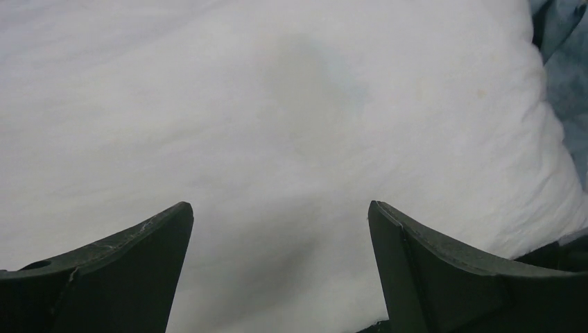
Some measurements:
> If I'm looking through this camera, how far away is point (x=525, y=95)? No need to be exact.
9 in
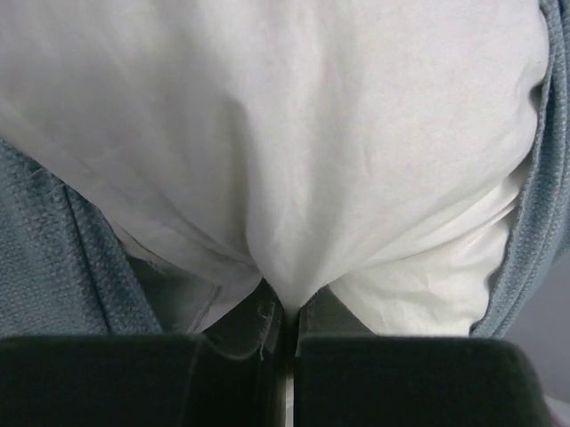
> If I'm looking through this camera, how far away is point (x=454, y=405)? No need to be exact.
1 in
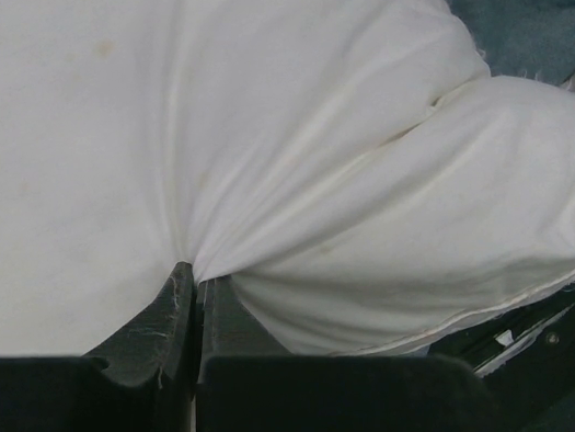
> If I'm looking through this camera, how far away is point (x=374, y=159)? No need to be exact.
6 in
